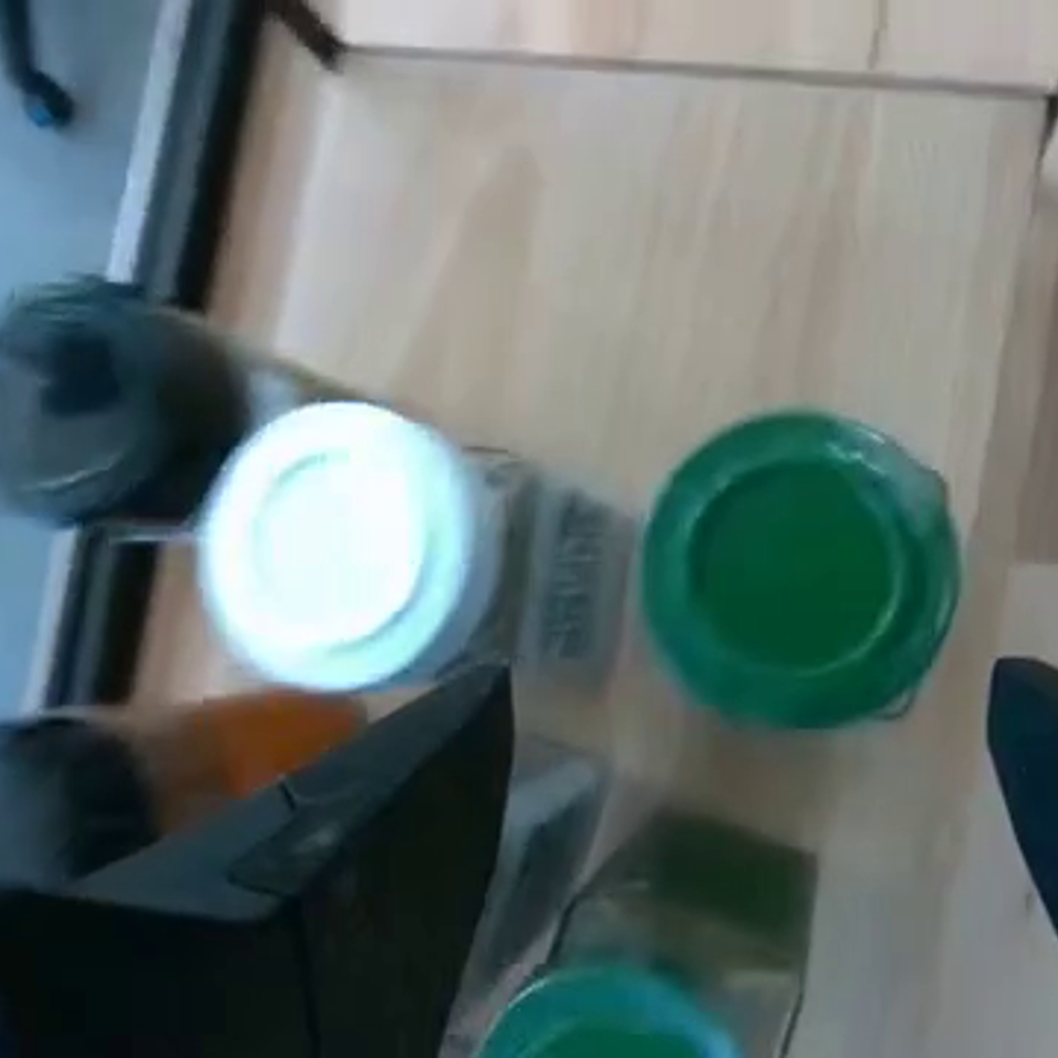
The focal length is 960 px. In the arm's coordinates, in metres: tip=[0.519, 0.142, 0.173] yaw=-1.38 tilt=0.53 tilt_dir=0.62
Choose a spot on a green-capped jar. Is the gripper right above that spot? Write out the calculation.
Green-capped jar: at (803, 574)
Spot straight below the gripper: (765, 697)
Offset right in the image ≈ 0.005 m
Offset up in the image ≈ 0.017 m
Image right, in the arm's axes = (cos(yaw), sin(yaw)) = (cos(-1.38), sin(-1.38)) = (0.190, -0.982)
Image up, in the arm's axes = (-sin(yaw), cos(yaw)) = (0.982, 0.190)
Move = offset right · image right + offset up · image up = 0.005 · (0.190, -0.982) + 0.017 · (0.982, 0.190) = (0.018, -0.002) m
New position = tip + move = (0.519, 0.142) + (0.018, -0.002) = (0.537, 0.140) m
Distance to move = √(0.018² + (-0.002)²) = 0.018 m
Lined up (within 0.02 m)? 0.018 < 0.02, so yes
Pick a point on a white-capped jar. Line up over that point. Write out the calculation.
White-capped jar: at (336, 545)
Spot straight below the gripper: (765, 697)
Offset right in the image ≈ -0.064 m
Offset up in the image ≈ 0.023 m
Image right, in the arm's axes = (cos(yaw), sin(yaw)) = (cos(-1.38), sin(-1.38)) = (0.190, -0.982)
Image up, in the arm's axes = (-sin(yaw), cos(yaw)) = (0.982, 0.190)
Move = offset right · image right + offset up · image up = -0.064 · (0.190, -0.982) + 0.023 · (0.982, 0.190) = (0.010, 0.067) m
New position = tip + move = (0.519, 0.142) + (0.010, 0.067) = (0.529, 0.209) m
Distance to move = √(0.010² + 0.067²) = 0.068 m
Lined up to begin with (within 0.02 m)? 0.068 ≥ 0.02, so no
